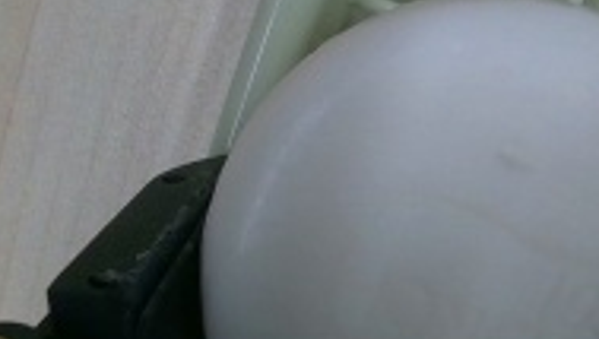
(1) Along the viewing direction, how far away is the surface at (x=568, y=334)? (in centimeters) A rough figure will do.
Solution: Around 6 centimeters.
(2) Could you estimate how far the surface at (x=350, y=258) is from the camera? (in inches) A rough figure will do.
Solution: Looks like 3 inches.
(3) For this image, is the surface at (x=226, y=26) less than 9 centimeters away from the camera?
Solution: no
